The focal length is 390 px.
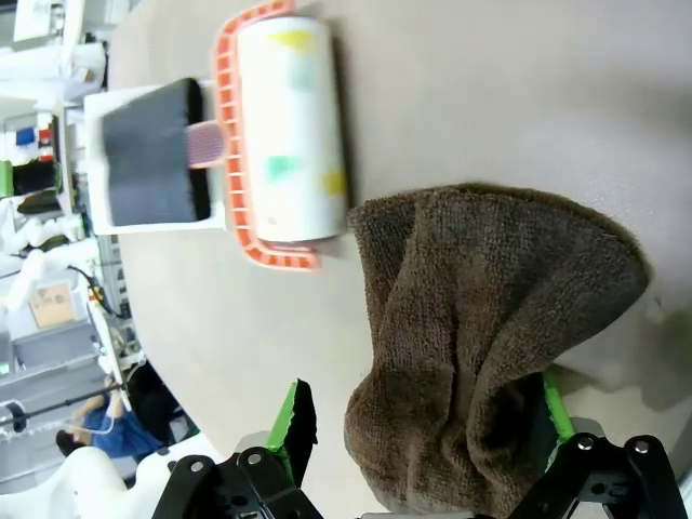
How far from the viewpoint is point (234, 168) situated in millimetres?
176

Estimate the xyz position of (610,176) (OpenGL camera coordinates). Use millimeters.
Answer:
(84, 29, -100)

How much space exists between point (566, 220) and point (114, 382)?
2.461 m

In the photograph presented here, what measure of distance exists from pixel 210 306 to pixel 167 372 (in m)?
0.302

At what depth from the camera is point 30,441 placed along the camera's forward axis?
2792 millimetres

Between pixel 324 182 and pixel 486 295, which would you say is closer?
pixel 486 295

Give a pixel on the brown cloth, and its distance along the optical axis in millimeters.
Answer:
(487,345), 127 millimeters

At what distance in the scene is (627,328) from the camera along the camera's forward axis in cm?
10.5

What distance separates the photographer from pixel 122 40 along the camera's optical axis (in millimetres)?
431

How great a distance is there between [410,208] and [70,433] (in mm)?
2946

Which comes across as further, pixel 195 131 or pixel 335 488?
pixel 335 488

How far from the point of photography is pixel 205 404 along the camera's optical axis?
0.455 meters

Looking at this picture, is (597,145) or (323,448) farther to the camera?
(323,448)

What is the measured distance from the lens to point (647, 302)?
3.88 inches

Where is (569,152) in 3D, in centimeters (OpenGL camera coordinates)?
(7.4, 3.8, -10.8)

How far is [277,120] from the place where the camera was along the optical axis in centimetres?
15.4

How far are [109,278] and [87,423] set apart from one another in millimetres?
1125

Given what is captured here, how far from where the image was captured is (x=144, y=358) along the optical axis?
2.015 meters
